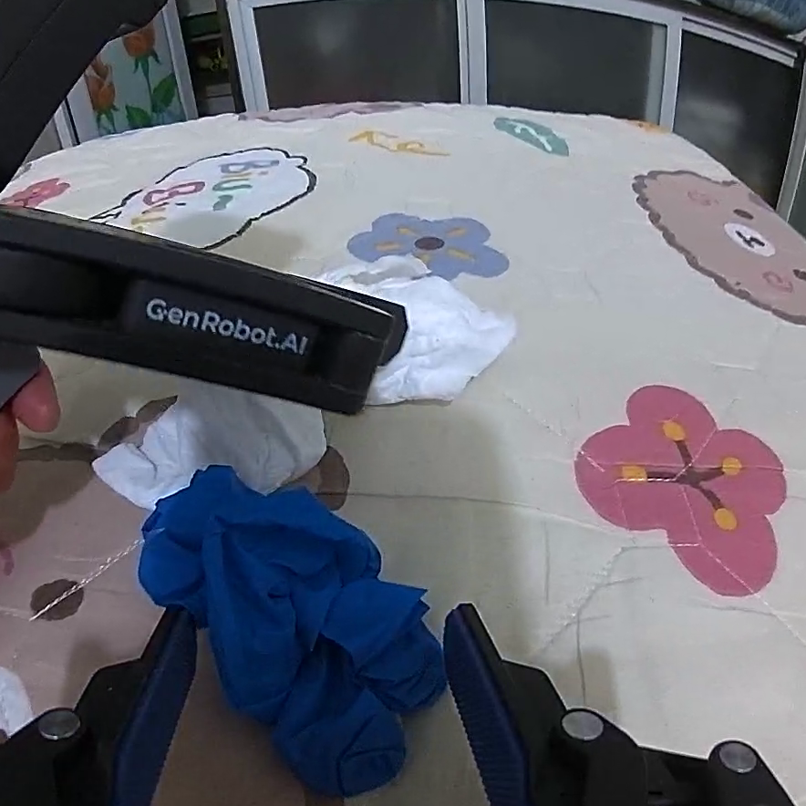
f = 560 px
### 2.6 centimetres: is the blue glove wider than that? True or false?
True

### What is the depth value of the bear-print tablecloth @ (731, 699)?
10.9 centimetres

